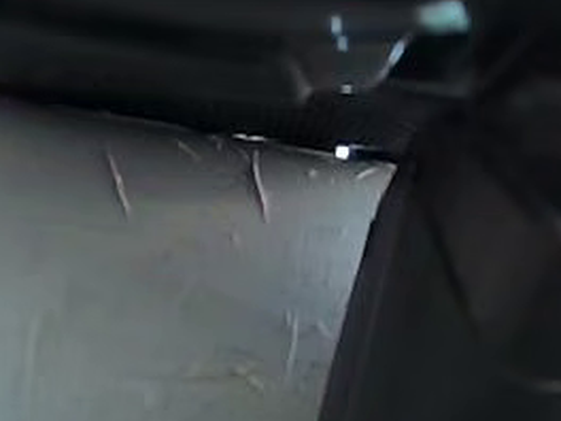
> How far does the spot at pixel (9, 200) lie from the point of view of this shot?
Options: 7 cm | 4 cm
7 cm
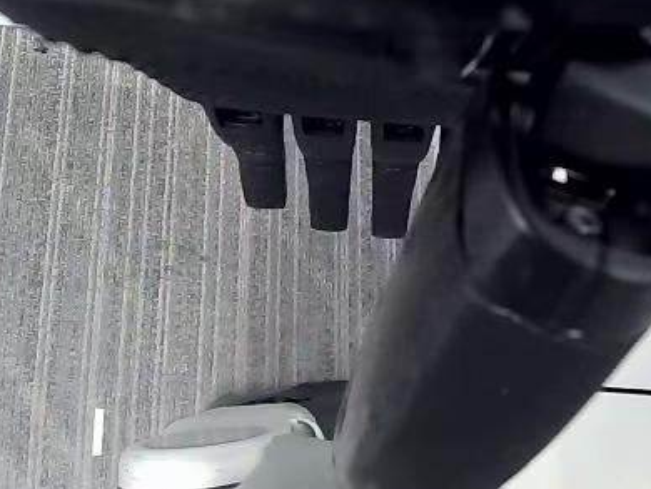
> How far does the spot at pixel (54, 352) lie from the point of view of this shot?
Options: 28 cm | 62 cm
62 cm
